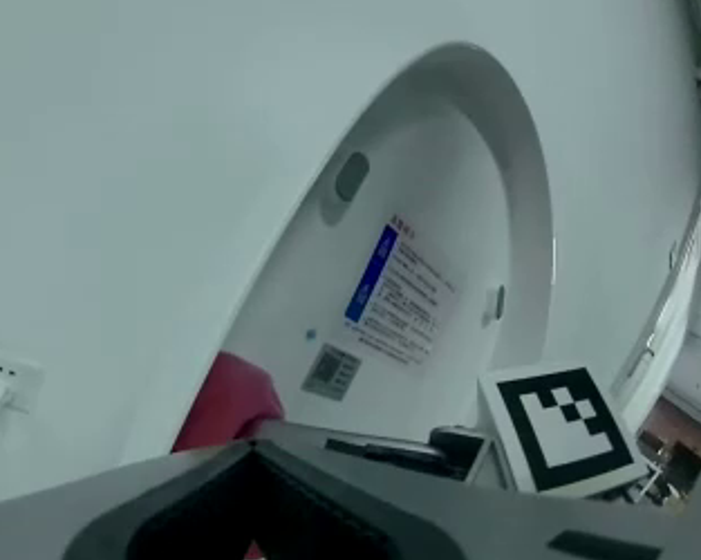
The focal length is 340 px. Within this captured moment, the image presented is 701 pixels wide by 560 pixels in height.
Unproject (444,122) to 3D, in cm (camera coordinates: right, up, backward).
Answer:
(9.0, 14.1, -30.2)

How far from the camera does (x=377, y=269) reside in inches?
10.82

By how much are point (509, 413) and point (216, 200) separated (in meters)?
0.332

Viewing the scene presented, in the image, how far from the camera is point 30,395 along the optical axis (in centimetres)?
29.0

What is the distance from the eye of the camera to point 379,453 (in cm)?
15.0

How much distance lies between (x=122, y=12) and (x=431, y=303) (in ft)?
1.371

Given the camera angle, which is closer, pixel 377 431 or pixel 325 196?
pixel 325 196

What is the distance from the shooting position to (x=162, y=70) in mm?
270

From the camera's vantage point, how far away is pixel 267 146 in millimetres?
359

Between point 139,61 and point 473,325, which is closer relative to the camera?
point 139,61

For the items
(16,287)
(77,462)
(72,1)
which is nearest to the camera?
(72,1)

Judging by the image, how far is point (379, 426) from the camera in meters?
0.327

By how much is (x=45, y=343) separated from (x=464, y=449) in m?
0.430

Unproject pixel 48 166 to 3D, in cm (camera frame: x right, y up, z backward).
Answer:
(-29.3, 12.0, -23.8)

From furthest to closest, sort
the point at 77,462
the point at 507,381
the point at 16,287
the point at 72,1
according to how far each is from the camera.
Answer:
the point at 77,462
the point at 16,287
the point at 72,1
the point at 507,381

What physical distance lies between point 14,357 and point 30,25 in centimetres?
38.1

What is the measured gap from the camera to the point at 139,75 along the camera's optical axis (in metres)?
0.260

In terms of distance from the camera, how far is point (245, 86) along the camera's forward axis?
1.055 ft

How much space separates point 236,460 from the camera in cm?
8.9

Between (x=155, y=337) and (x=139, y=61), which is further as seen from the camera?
(x=155, y=337)

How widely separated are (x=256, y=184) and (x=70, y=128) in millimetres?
211

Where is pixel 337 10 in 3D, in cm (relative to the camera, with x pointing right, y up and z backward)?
(0.4, 31.6, -34.3)

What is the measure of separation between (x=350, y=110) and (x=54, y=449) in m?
0.553
